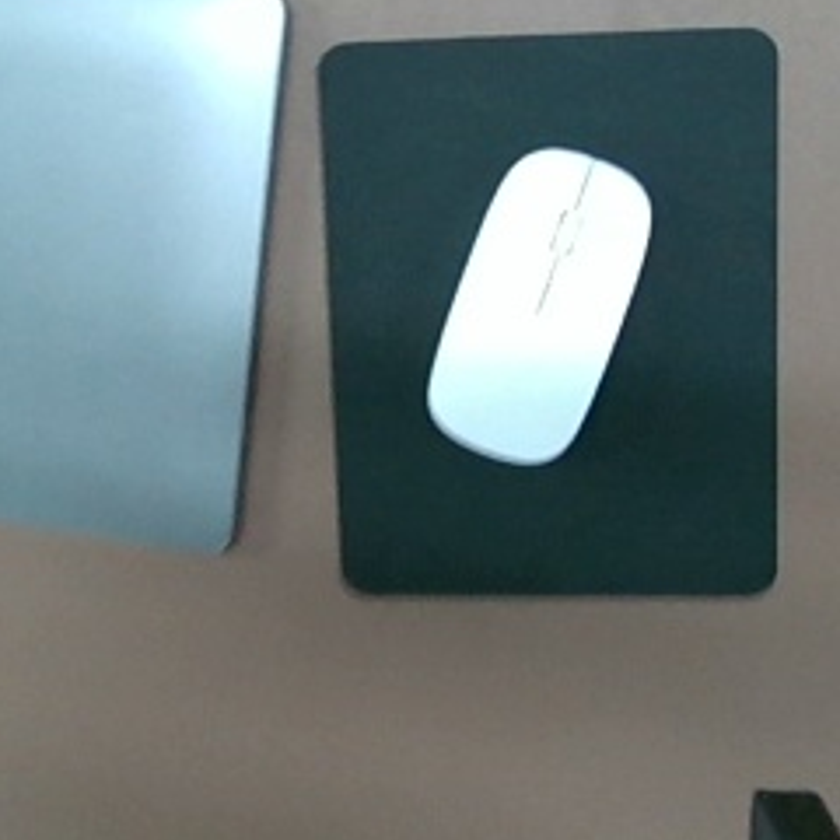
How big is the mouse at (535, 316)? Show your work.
True size ≈ 11.6 cm
Opposite edges: (483, 456), (595, 158)
Apparent size = √((595 - 483)² + (456 - 158)²) = 318 px
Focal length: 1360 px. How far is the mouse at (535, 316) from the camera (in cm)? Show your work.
Depth = focal length · true size / apparent size = 1360 · 11.6 / 318 = 49.6 cm
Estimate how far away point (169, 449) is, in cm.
50.7
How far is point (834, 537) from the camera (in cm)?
49.4
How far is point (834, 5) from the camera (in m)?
0.467
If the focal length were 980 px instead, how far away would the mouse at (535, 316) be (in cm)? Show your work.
Depth = focal length · true size / apparent size = 980 · 11.6 / 318 = 35.7 cm
